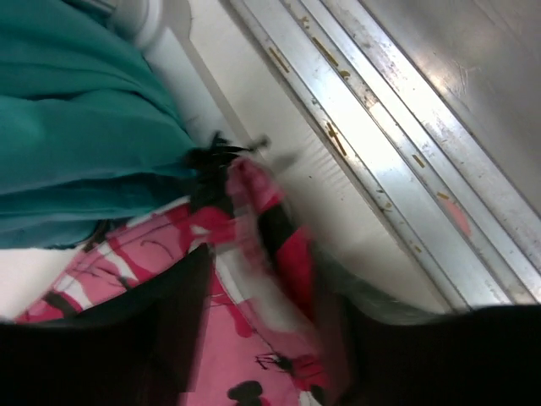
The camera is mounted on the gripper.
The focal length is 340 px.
Does pixel (370, 279) appear closer to the camera than pixel (102, 266) in this picture? (Y/N)
Y
distance camera pixel (57, 30)
0.151 m
Estimate the true distance between pixel (24, 185) and the metal track at pixel (380, 152).
0.177 m
What's the distance to the metal track at pixel (380, 152) from the camera position?
0.203 m
For this image, determine the depth of pixel (125, 153).
0.146 m
Order pixel (24, 185) and pixel (495, 227) by distance to the camera: which is closest?
pixel (24, 185)
I'd like the distance from the camera to pixel (78, 139).
0.124 m
